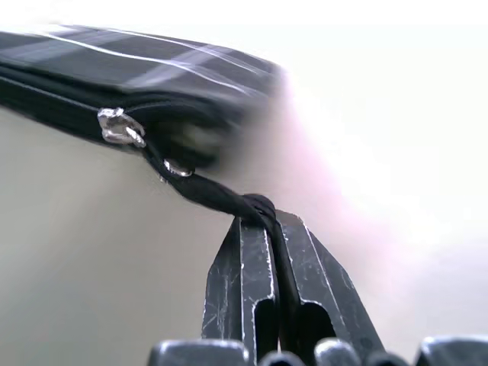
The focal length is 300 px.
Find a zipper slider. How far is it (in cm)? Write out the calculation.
Position in the image: (120, 129)
Opposite edges: (101, 127), (142, 127)
Span in the image = 142 - 101 = 41 px
Physical span ≈ 1.3 cm
Distance from the camera = focal length * physical span / span in the image = 300 * 1.3 / 41 = 9.5 cm
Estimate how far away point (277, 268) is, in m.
0.07
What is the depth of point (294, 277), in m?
0.06
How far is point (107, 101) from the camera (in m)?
0.09
